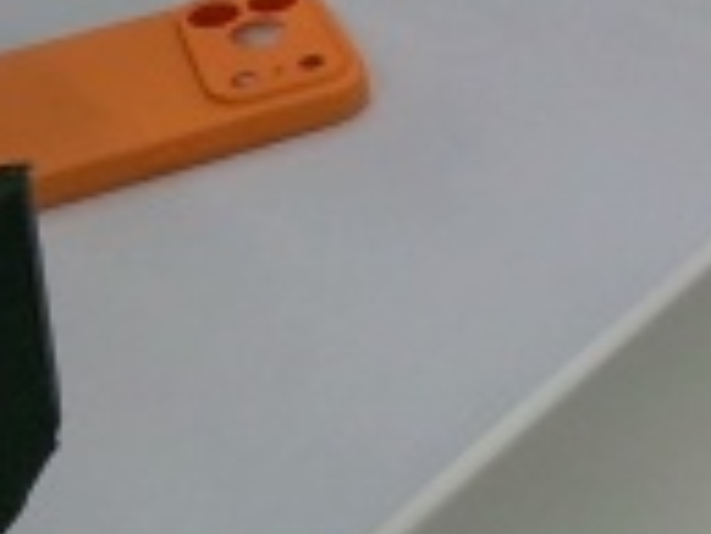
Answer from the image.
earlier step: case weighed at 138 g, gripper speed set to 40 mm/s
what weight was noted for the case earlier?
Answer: 138 g
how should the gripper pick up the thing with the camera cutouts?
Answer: grip it gently by its side edges so it doesn't bend or slip.
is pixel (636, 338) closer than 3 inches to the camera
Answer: no
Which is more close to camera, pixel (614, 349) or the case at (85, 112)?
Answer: pixel (614, 349)
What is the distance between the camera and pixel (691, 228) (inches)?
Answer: 11.5
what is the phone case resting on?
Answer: it's lying on a pale grey-white flat surface.
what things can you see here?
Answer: an orange phone case, a pale tabletop, part of a dark gripper
